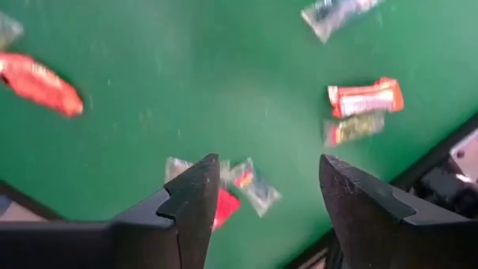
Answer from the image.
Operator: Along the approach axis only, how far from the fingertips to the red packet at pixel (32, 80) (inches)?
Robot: 5.9 in
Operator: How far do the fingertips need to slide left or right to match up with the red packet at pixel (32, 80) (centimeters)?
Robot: left: 22.2 cm
